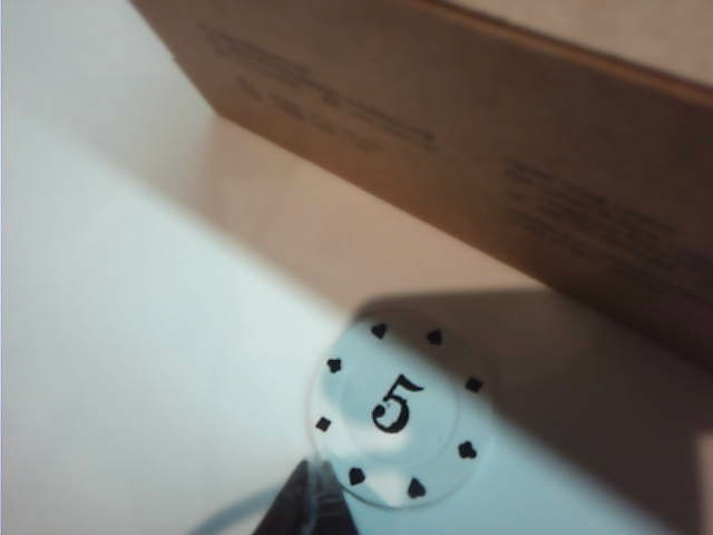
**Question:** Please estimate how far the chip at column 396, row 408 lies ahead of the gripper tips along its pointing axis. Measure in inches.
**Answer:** 0.5

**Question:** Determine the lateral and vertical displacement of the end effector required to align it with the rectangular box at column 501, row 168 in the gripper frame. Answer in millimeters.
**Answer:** right: 29 and up: 55

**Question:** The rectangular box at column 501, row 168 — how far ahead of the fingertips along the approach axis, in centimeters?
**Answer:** 0.8

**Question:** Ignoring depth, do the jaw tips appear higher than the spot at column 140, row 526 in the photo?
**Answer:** yes

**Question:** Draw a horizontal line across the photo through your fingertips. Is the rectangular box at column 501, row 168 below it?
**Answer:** no

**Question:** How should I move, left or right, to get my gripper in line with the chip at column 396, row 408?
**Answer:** right

